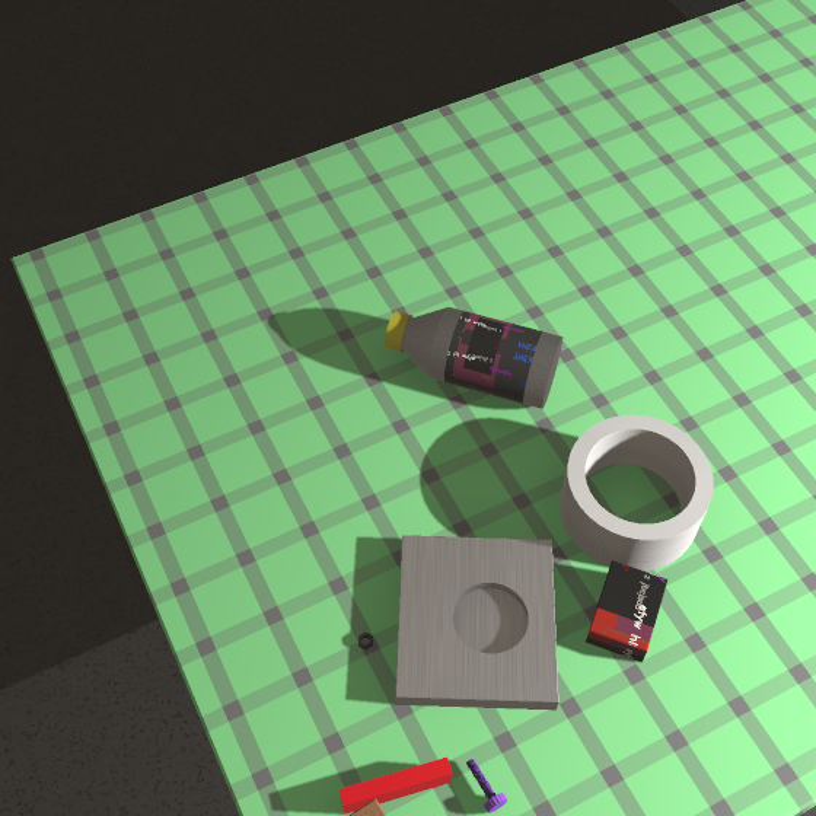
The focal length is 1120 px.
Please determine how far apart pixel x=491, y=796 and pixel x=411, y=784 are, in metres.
0.051 meters
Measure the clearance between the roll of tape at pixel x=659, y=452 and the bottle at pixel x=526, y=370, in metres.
0.045 meters
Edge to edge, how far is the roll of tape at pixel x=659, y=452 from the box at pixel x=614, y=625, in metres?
0.005 meters
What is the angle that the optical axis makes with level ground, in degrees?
56°
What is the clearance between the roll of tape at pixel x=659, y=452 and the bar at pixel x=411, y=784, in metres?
0.179 meters
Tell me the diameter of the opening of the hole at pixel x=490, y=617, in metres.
0.051 meters
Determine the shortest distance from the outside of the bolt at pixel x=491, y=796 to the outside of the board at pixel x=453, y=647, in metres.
0.035 meters
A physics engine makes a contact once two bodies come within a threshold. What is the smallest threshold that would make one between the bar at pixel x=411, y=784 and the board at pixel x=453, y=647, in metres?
0.039 meters
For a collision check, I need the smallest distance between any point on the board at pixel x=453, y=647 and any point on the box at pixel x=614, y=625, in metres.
0.021 meters
